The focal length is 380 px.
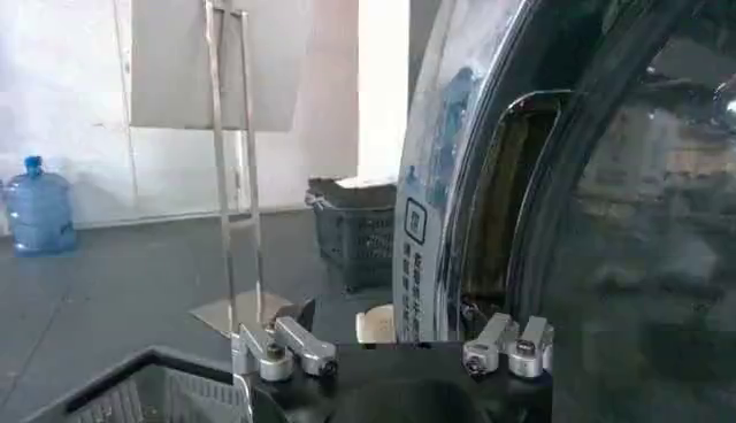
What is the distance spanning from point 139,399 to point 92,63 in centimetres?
249.4

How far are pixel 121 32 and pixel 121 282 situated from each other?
68.05 inches

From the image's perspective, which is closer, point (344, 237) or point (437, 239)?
point (437, 239)

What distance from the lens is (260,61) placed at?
125.0 cm

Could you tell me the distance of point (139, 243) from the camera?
2183 millimetres

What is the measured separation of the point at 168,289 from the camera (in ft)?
5.137

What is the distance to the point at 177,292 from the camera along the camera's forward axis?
1.532 metres

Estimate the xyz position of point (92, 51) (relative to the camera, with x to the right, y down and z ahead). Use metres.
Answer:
(-1.740, -1.043, 2.341)

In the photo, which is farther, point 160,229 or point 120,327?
point 160,229

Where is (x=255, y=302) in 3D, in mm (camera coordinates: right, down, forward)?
(-439, 316, 1434)

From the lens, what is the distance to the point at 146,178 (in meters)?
2.596

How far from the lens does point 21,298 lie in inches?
57.14

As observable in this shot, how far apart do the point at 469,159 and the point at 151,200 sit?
292.5 cm

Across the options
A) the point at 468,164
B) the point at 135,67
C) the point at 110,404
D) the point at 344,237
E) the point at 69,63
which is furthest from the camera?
the point at 69,63

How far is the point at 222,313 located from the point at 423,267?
1324 millimetres

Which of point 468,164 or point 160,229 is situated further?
point 160,229

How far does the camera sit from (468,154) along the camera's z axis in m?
0.163

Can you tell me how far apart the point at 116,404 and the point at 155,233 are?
78.30 inches

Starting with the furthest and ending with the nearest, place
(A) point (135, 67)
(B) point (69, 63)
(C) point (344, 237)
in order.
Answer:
(B) point (69, 63) → (C) point (344, 237) → (A) point (135, 67)

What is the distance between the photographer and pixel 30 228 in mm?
1944

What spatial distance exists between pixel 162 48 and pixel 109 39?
1853mm

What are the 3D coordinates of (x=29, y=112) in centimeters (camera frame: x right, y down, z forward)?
(-202.1, -62.9, 222.1)

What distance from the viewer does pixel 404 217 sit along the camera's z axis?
8.44 inches
